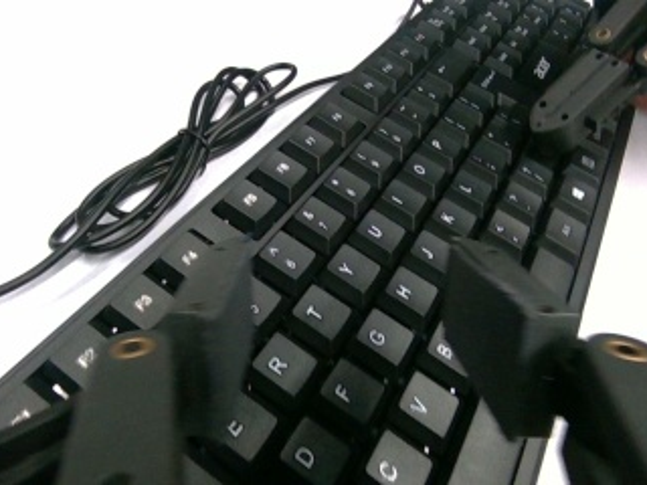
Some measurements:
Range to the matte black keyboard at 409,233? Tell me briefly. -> 156 mm from the camera.
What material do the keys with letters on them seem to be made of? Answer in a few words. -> Black plastic
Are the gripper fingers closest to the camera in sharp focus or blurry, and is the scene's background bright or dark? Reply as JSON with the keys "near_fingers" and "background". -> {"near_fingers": "blurry", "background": "bright"}
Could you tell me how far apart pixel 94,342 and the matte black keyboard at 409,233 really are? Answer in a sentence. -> It's about 104 mm.
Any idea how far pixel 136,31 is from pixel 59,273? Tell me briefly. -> Roughly 148 mm in a straight line.
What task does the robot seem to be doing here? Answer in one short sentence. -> It seems to be reaching toward a computer keyboard, perhaps to press keys or handle it.
